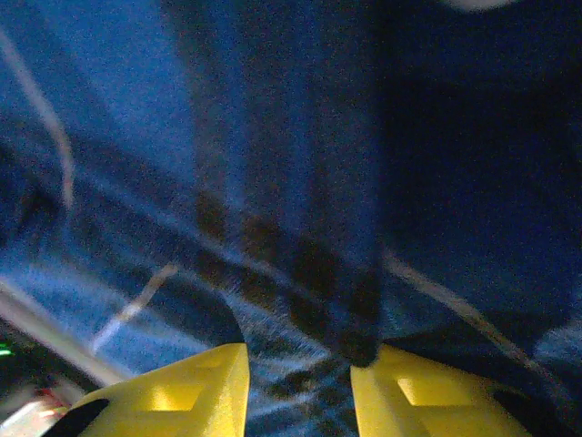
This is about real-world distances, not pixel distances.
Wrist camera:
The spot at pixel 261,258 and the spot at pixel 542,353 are 6.4 cm apart.
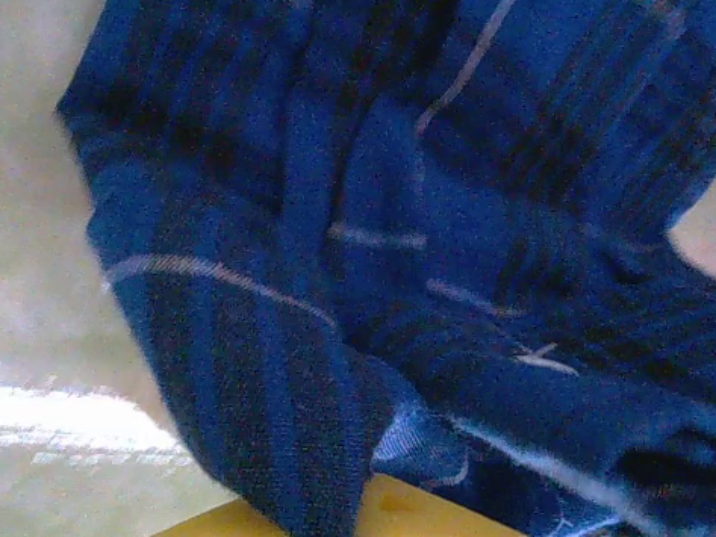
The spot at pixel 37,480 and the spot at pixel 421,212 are 13.0 cm apart.
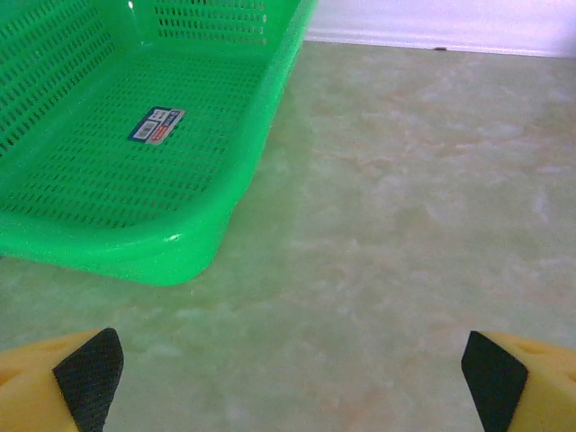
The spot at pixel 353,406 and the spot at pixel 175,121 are 28.3 cm apart.
